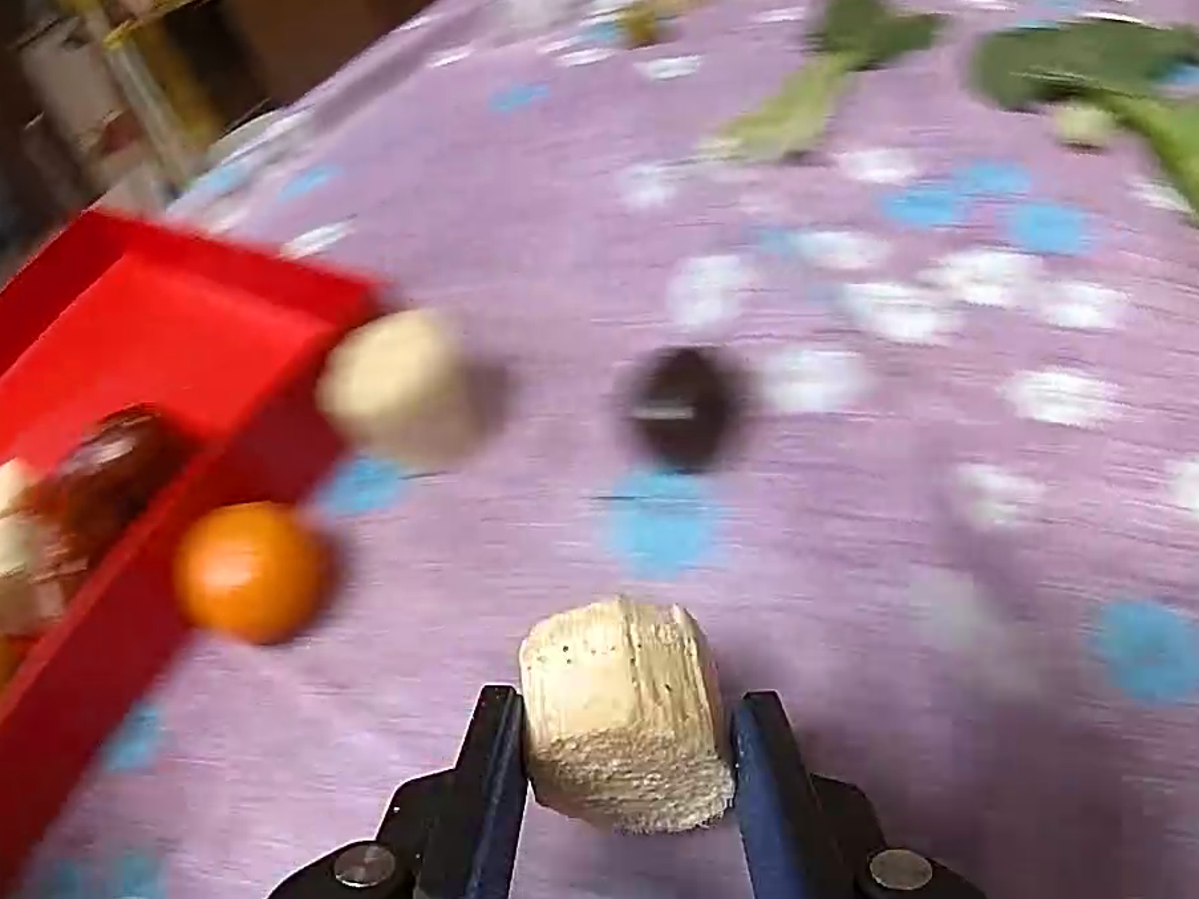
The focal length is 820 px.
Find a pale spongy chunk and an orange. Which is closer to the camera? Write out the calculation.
Pale spongy chunk: at (622, 700), depth ~ 10.6 cm
Orange: at (252, 569), depth ~ 16.9 cm
Compare the depths: 10.6 < 16.9
Closer: pale spongy chunk
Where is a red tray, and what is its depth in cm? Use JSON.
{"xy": [217, 335], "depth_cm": 26.7}
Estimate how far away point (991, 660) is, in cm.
13.7
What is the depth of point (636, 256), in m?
0.236
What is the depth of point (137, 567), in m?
0.171
